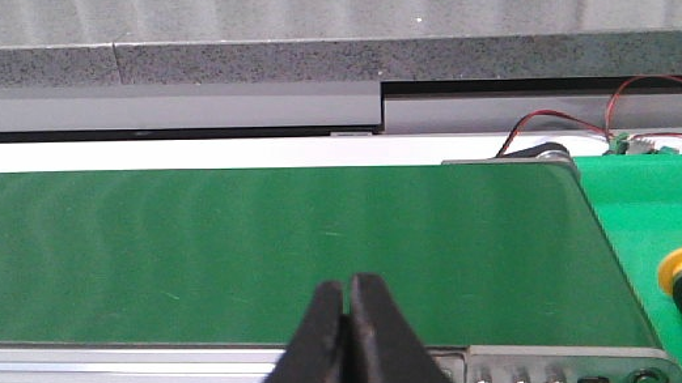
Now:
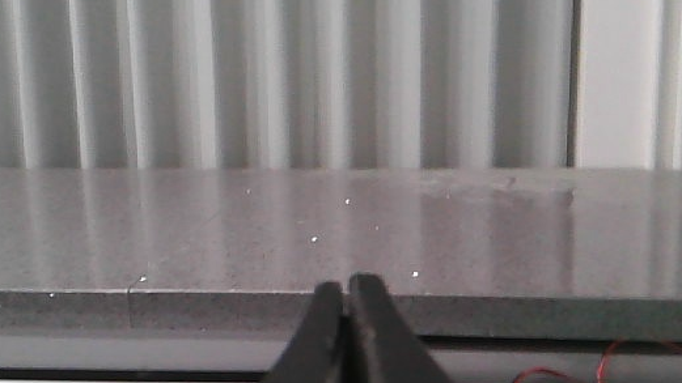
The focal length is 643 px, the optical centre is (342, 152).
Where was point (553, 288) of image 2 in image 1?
[566, 25]
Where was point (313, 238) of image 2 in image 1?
out of view
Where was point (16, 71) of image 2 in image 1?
out of view
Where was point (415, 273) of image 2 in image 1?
[419, 19]
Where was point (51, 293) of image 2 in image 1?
[32, 49]
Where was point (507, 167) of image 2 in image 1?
out of view
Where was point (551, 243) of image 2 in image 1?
out of view
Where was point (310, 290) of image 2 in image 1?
[307, 39]
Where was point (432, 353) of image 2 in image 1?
[436, 100]
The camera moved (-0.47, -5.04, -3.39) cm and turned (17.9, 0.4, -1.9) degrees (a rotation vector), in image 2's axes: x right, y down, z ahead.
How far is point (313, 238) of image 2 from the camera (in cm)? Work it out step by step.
Same point in image 1: out of view, so can't triangulate
Depth ≈ 73.9 cm
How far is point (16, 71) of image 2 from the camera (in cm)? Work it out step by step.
Same point in image 1: out of view, so can't triangulate
Depth ≈ 112.4 cm
